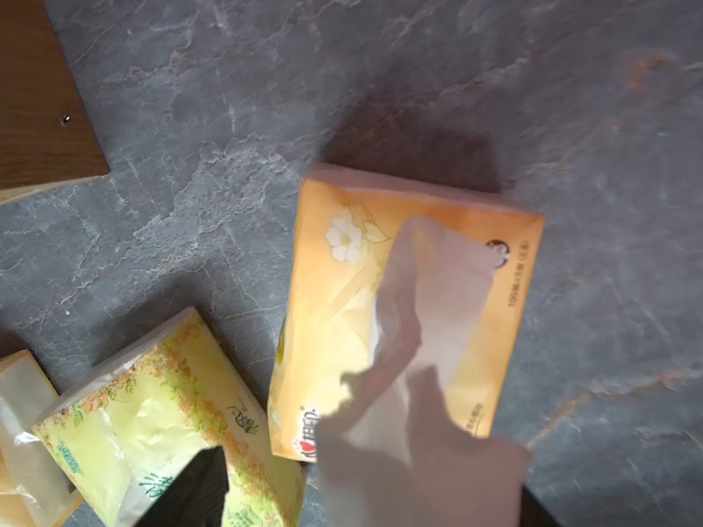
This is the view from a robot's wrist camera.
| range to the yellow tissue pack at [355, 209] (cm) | 14.2 |
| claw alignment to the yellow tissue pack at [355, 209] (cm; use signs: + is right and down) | [+0.5, -3.8] |
